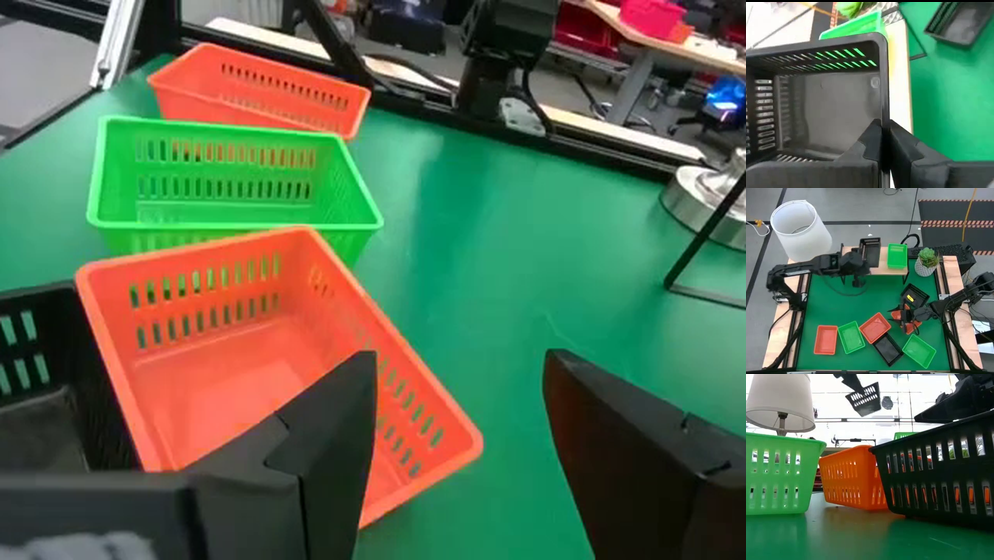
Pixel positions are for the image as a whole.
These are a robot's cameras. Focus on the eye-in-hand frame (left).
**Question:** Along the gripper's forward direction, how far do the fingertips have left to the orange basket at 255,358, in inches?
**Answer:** 5.4 in

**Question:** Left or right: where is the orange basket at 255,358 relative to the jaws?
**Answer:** Left

